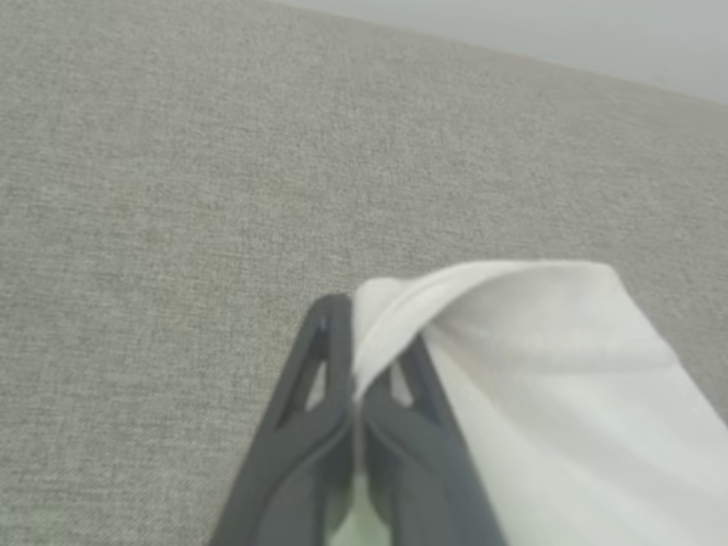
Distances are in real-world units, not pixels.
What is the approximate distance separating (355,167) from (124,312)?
11.4 cm

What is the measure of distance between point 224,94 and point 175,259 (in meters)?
0.105

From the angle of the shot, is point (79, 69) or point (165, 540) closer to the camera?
point (165, 540)

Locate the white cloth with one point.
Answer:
(583, 457)

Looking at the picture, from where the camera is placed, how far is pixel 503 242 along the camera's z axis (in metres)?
0.271

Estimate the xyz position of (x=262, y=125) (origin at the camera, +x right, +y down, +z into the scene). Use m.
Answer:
(-0.042, -0.061, 0.291)

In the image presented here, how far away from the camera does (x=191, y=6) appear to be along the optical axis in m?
0.370

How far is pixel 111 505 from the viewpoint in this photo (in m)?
0.171

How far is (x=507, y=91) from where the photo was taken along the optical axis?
37.7 cm

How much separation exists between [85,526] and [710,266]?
255 mm

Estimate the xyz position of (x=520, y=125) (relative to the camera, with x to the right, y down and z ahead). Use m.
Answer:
(0.077, -0.073, 0.345)

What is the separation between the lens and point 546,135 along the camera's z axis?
34.4cm

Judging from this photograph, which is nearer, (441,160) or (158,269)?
(158,269)

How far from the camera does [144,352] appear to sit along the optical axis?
0.658 feet

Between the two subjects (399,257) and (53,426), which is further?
(399,257)

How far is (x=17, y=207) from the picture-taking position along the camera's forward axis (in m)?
0.227

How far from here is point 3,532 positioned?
16.1 cm

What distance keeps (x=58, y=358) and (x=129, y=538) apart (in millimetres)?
55
